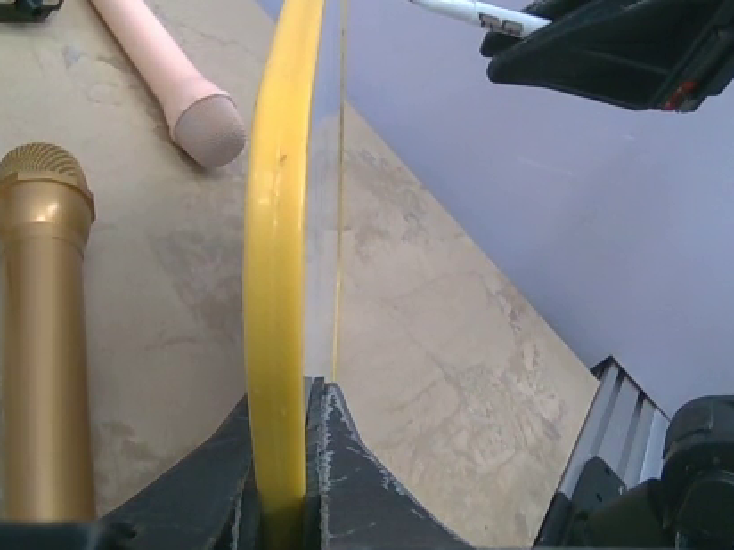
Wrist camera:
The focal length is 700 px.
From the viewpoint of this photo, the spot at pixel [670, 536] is 0.423 metres away.
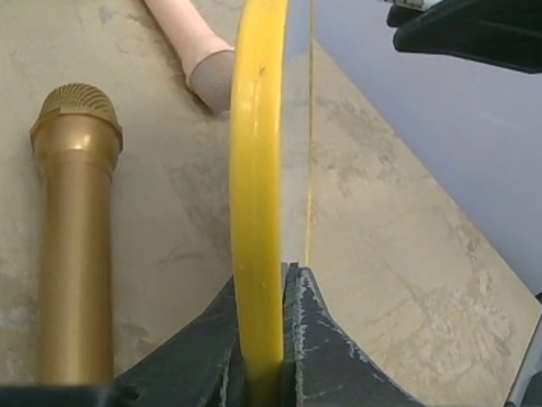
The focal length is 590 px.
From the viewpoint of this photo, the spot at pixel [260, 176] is 0.081 metres away.
